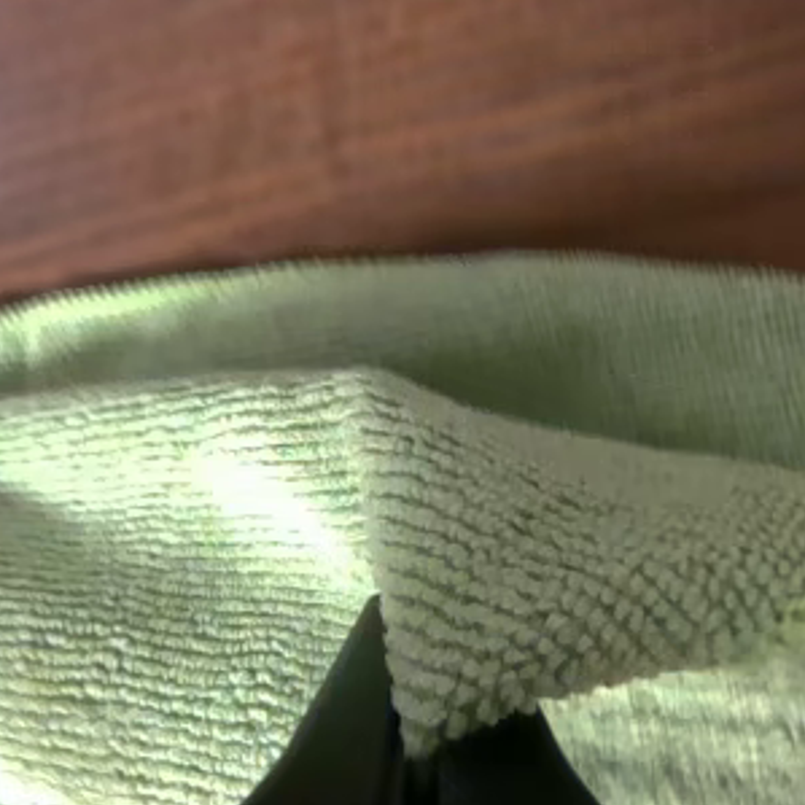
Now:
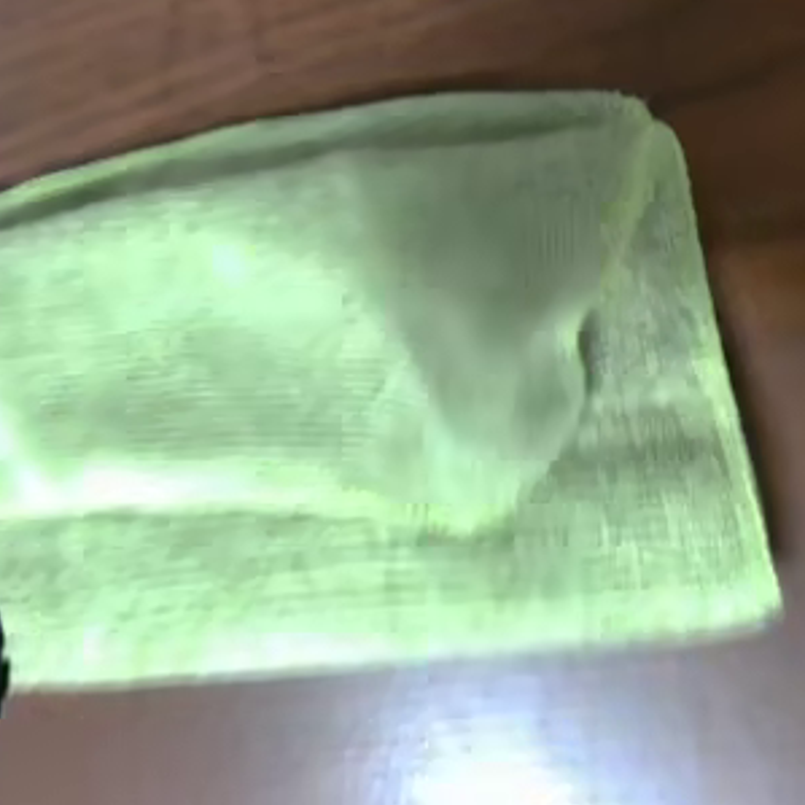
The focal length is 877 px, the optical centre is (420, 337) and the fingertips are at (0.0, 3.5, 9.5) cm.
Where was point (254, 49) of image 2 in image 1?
[326, 165]
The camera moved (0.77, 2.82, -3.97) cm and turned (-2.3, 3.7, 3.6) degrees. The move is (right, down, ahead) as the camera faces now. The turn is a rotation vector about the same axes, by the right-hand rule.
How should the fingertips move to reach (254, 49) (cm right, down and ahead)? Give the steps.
In image 1: (326, 165)
Lens distortion: small
With the camera's turn undone = (326, 165) rotated by (2.3, -3.7, -3.6) degrees = (255, 134)
Shift in y = 134 - 49 = 85 px
Pixels from centre = 134 - 337 = -203 px
Depth = (focal length * move down - pixels from centre * move ahead) / shift = (877 * 2.82 - (-203) * (-3.97)) / 85 = (2473.14 - 805.91) / 85 = 1667.23 / 85 = 19.6 cm
Right of the camera = (x - centre x) * depth / focal length = (254 - 420) * 19.6 / 877 = -3.7 cm
Down from the camera = (y - centre y) * depth / focal length = (49 - 337) * 19.6 / 877 = -6.4 cm
From the fingertips = (right, down, depth) - fingertips = (-3.7, -6.4, 19.6) - (0.0, 3.5, 9.5) = (-3.7, -9.9, 10.1) cm
Is that point where the fingertips would close? no
